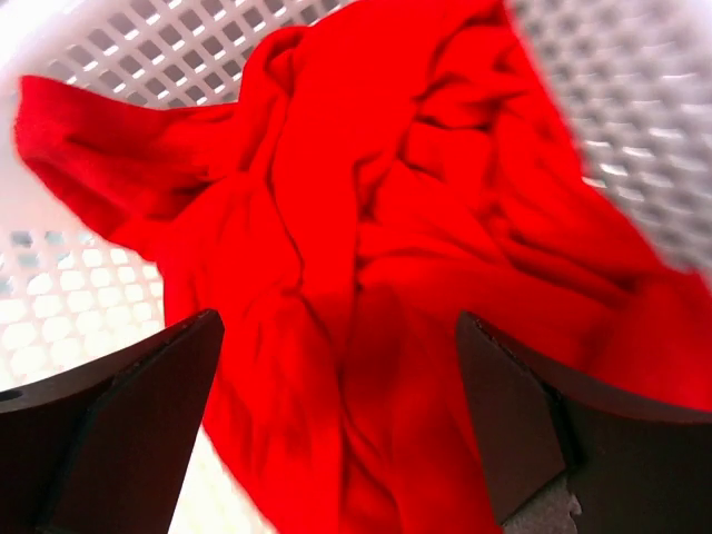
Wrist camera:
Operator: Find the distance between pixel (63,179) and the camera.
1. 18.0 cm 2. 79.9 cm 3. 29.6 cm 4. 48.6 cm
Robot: 1. 18.0 cm
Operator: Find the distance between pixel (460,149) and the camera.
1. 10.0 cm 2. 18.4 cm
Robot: 2. 18.4 cm
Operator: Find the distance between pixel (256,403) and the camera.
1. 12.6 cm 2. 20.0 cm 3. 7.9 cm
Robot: 2. 20.0 cm
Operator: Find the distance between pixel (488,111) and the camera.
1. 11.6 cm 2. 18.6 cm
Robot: 2. 18.6 cm
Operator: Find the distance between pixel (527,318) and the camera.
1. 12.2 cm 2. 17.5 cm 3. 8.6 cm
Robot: 2. 17.5 cm
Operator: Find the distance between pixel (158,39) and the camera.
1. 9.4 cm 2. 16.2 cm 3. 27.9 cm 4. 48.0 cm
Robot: 2. 16.2 cm
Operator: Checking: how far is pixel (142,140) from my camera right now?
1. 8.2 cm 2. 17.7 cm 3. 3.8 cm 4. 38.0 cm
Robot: 2. 17.7 cm
